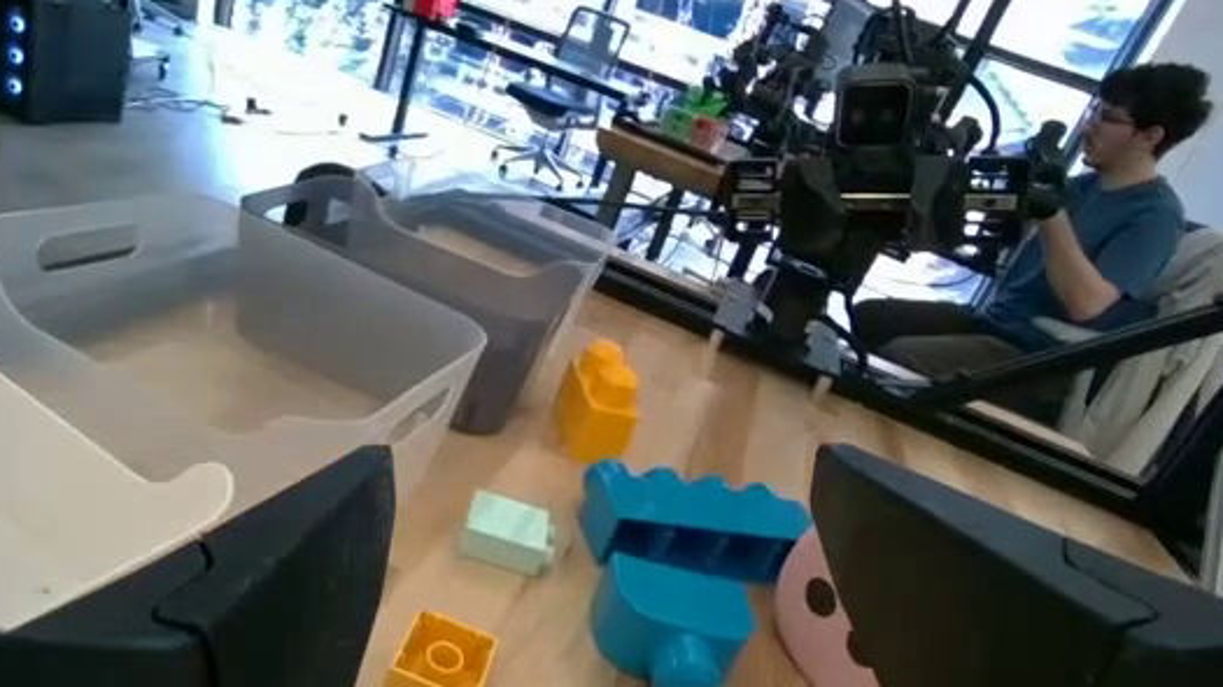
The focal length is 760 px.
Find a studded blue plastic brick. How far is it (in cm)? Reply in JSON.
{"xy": [669, 613], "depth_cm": 31.2}
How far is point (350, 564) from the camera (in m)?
0.087
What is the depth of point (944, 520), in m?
0.079
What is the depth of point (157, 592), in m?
0.063
